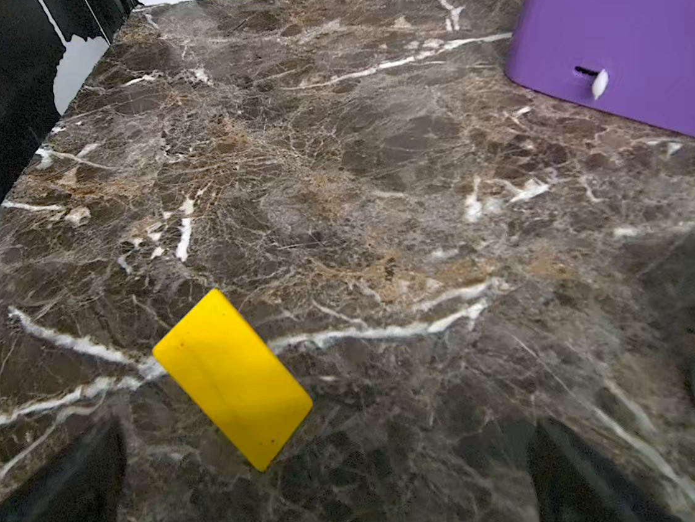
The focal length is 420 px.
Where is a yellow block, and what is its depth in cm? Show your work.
Pixel: (212, 352)
Edges: (182, 319), (290, 436)
Apparent size = √((290 - 182)² + (436 - 319)²) = 159 px
Physical size ≈ 5.7 cm
Distance = focal length × physical size / apparent size = 420 × 5.7 / 159 = 15.1 cm
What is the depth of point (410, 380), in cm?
16.0
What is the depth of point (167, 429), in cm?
16.3
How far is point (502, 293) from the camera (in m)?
0.175
